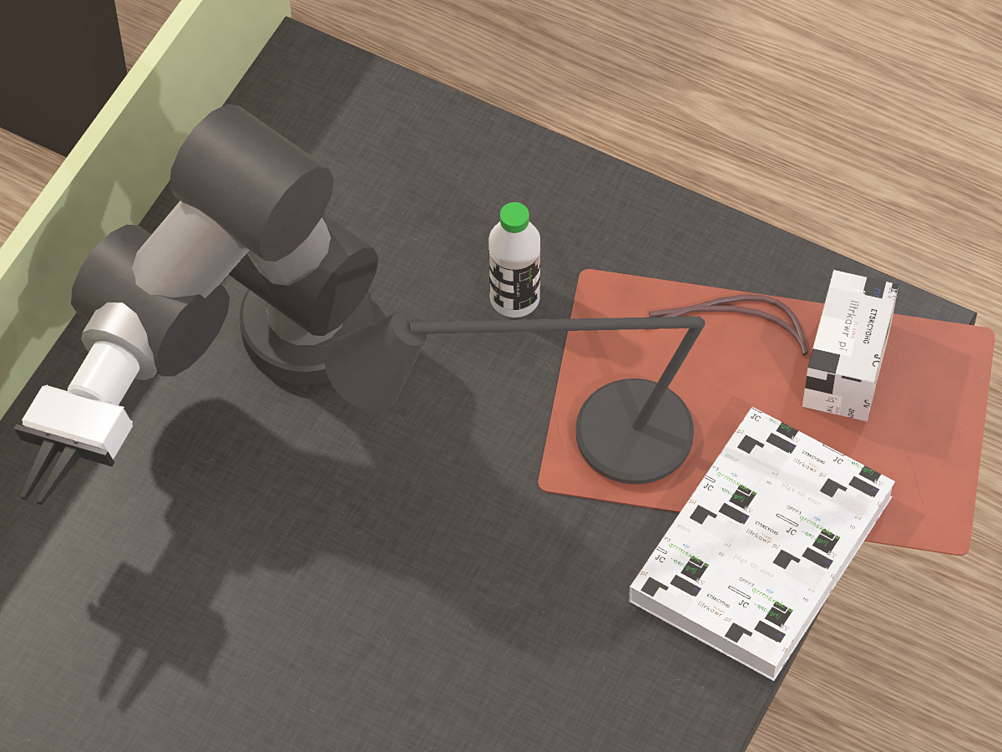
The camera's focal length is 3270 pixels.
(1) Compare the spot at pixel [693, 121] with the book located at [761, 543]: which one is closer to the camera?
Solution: book located at [761, 543]
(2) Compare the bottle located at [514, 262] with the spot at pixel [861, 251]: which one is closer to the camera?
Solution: bottle located at [514, 262]
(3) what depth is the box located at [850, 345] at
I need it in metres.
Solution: 3.41
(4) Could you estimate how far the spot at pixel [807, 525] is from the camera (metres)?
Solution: 3.36
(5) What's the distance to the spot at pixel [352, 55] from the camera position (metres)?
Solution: 3.71
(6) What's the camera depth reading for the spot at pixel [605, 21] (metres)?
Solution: 4.66
